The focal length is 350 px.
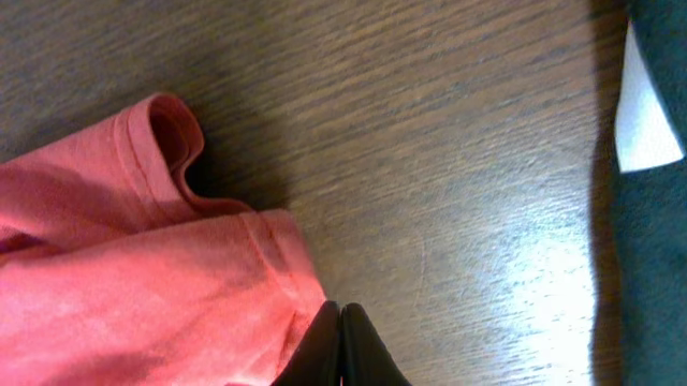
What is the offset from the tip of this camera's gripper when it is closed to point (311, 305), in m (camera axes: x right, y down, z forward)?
(-0.009, 0.003, 0.023)

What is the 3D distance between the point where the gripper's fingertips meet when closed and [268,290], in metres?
0.03

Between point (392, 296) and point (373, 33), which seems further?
point (392, 296)

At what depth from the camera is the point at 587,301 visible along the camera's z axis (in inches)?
5.11

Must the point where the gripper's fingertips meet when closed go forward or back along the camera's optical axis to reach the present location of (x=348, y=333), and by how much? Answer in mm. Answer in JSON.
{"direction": "back", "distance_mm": 22}

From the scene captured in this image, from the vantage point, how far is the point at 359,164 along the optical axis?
0.401 ft

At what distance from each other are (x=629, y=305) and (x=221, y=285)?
140 millimetres

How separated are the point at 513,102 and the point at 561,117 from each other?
16mm

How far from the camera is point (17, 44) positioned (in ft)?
0.40

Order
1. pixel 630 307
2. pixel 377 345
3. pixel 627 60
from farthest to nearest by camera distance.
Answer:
pixel 630 307 > pixel 627 60 > pixel 377 345

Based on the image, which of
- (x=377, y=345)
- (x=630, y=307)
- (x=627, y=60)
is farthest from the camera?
(x=630, y=307)

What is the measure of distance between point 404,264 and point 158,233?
0.279 feet

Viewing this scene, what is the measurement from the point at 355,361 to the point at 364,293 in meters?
0.08

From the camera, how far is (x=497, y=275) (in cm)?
13.0

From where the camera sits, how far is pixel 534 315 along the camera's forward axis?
13.4 cm

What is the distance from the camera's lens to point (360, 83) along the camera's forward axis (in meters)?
0.11

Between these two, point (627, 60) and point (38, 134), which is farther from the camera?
point (38, 134)

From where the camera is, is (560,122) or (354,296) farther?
(354,296)

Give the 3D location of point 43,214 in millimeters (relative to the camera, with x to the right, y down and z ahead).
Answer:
(-94, 7, 109)

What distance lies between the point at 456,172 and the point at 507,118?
23 mm

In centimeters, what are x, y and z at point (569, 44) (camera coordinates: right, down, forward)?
(6.9, -4.4, 10.4)

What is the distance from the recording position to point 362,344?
68mm

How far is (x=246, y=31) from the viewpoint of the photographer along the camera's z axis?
11.2 cm

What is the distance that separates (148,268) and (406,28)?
0.11m

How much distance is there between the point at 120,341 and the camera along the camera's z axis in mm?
119

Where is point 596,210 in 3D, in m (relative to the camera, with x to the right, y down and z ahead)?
(0.088, 0.007, 0.119)

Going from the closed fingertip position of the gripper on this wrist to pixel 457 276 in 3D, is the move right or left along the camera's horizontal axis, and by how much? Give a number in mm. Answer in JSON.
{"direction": "right", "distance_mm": 45}
